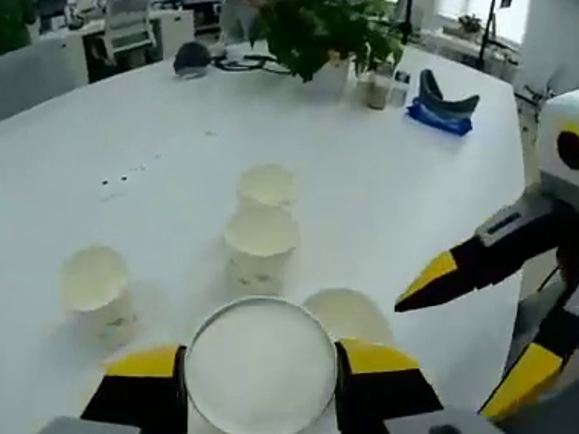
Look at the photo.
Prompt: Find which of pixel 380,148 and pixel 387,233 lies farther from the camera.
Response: pixel 380,148

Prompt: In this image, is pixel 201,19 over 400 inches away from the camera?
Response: nope

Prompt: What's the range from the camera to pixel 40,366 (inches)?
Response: 9.1 inches

